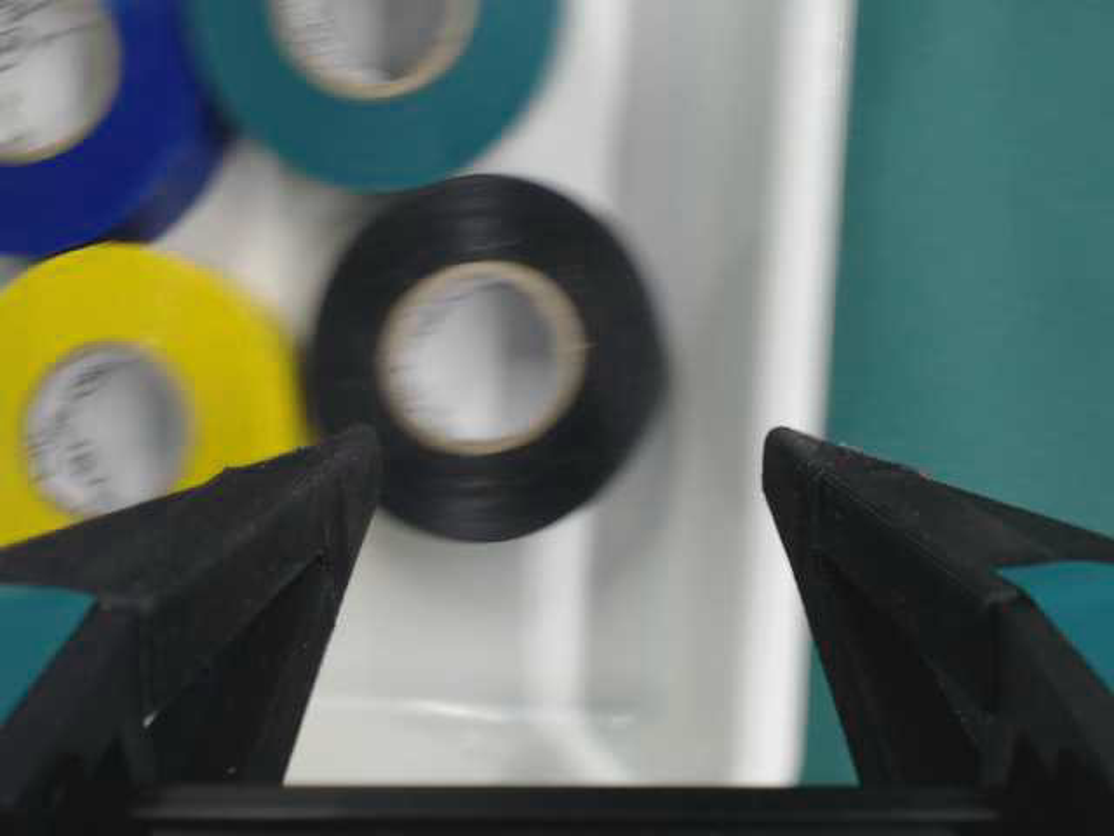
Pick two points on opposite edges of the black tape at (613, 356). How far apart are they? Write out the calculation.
Physical span ≈ 6.6 cm
Edge pixels: (360, 232), (610, 482)
Apparent span = √((610 - 360)² + (482 - 232)²) = 354 px
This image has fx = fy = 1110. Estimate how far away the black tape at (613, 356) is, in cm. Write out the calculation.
Distance from the camera = focal length × physical span / apparent span = 1110 × 6.6 / 354 = 20.7 cm
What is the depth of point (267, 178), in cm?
23.2
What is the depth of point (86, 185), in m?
0.22
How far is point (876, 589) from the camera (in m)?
0.13
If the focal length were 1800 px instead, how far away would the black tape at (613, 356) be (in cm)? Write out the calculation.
Distance from the camera = focal length × physical span / apparent span = 1800 × 6.6 / 354 = 33.6 cm
